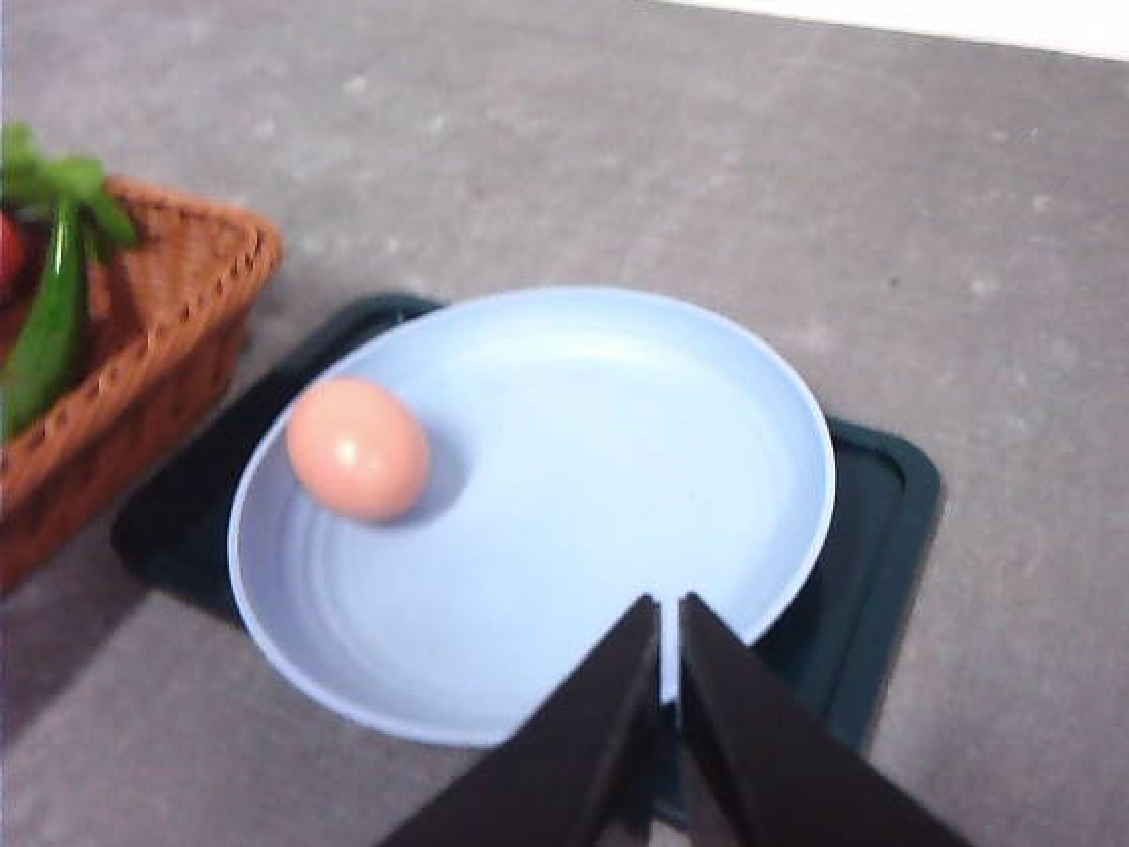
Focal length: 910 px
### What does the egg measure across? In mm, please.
Roughly 49 millimetres.

